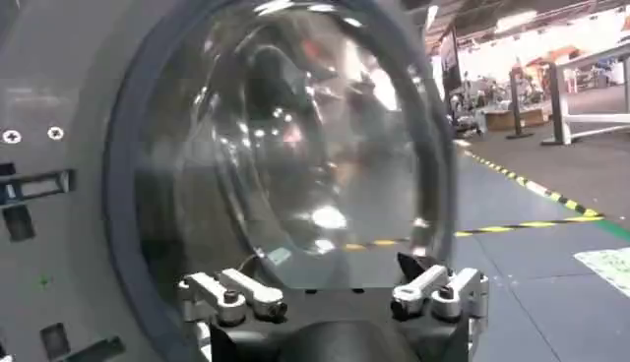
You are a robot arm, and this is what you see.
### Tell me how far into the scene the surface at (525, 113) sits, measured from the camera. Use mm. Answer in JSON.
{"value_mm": 5630}

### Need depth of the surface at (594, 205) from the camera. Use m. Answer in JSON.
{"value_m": 1.676}

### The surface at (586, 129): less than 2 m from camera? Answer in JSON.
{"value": false}

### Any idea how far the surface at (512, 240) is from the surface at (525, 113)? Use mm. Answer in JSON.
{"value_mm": 5218}

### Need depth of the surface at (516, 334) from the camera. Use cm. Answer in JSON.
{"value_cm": 87.1}

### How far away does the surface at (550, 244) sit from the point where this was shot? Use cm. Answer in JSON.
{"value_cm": 134.6}

